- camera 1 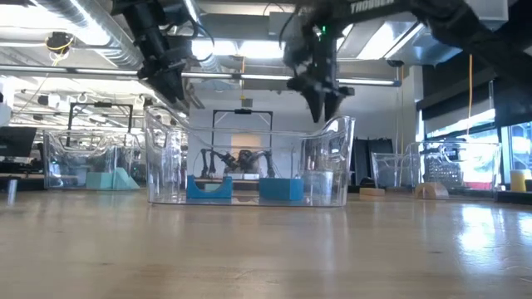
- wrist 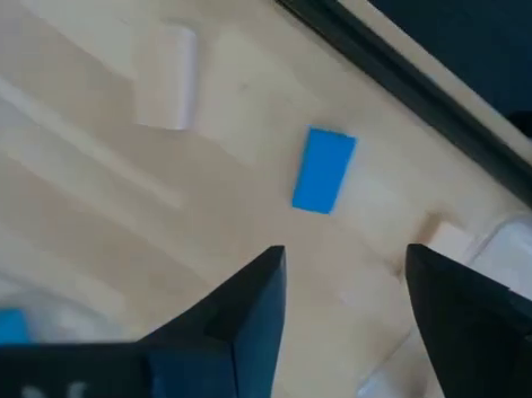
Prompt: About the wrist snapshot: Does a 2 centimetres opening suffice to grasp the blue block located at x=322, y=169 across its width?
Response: No

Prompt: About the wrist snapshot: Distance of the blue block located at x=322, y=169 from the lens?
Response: Around 26.4 centimetres

